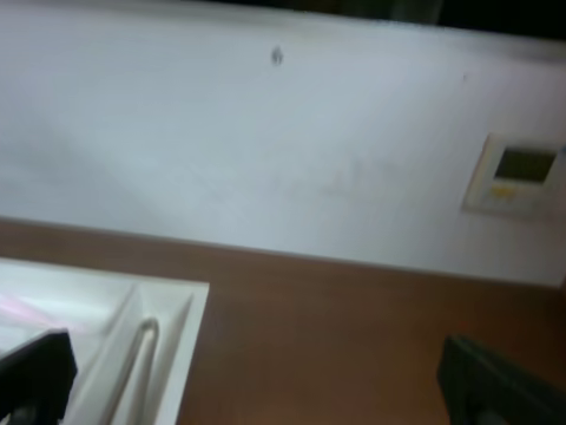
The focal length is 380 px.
the spot at <47, 399> vs the spot at <260, 33> farther: The spot at <260, 33>
the spot at <544, 144> vs the spot at <87, 280> farther: The spot at <544, 144>
the spot at <158, 129> depth from viewpoint: 605 millimeters
estimated depth of the spot at <376, 287>: 642 millimeters
the spot at <264, 129> depth (from camera): 606 millimeters
Euclidean the spot at <47, 399>–the spot at <87, 280>: 459 millimeters
